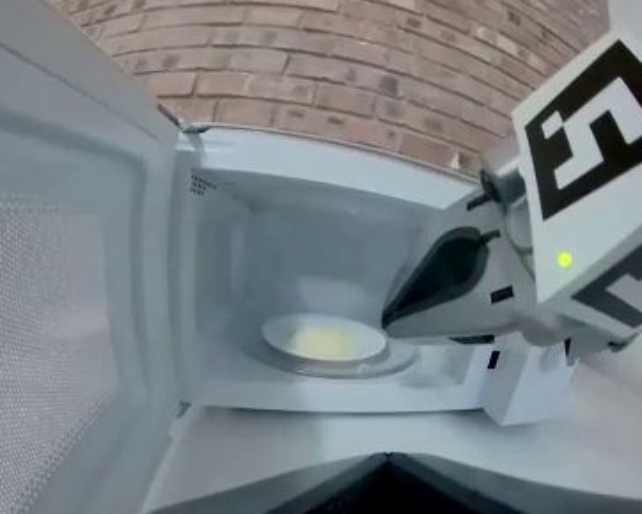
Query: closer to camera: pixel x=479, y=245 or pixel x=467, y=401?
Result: pixel x=479, y=245
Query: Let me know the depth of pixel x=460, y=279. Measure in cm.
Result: 16.7
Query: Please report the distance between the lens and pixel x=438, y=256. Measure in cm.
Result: 16.0
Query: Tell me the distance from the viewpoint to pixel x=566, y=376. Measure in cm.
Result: 19.3
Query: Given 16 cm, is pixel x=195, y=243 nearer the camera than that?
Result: nope
